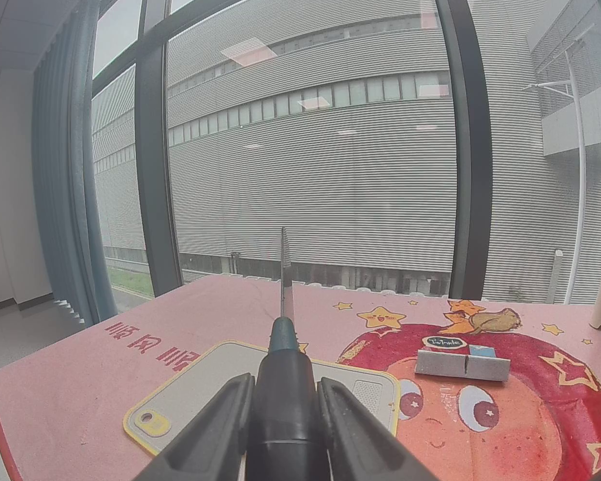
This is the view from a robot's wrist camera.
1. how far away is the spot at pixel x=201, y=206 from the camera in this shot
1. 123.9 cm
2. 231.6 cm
1
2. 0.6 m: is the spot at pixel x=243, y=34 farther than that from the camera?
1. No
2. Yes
2
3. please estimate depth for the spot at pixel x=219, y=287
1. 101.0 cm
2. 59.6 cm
2
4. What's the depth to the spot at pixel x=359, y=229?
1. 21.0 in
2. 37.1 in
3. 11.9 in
2
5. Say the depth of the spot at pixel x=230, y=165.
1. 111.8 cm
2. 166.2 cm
1
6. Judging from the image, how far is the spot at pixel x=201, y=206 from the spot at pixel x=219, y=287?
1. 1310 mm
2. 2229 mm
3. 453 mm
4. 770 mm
4
